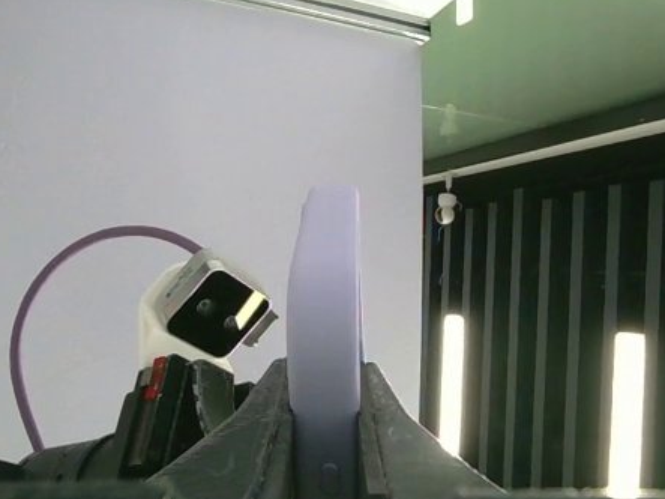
1. What's the distance to the surface at 90,51 from the camera position, in meters? Roughly is fine. Number only.
0.8
2. What's the distance to the surface at 598,433 from the camera position, in meters? Roughly is fine. Number only.
2.2
3. What's the distance to the surface at 586,54 from the camera position, in meters? Roughly is fine. Number only.
1.7
